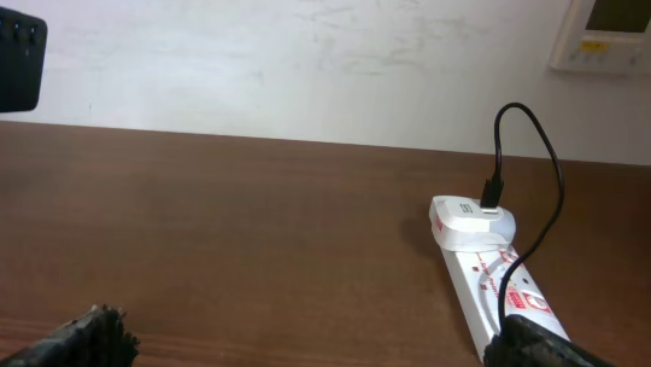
(1) Of the surface at (463, 40) and the surface at (280, 262), which is a longer way from the camera?
Solution: The surface at (463, 40).
(2) Say how far the surface at (275, 299) is from the surface at (463, 40).
Solution: Roughly 0.448 metres.
(3) please estimate depth for the surface at (158, 207)
Solution: Roughly 0.433 metres.
(4) Which of the surface at (275, 299) or the surface at (532, 157) is the shorter distance from the camera?
Solution: The surface at (275, 299).
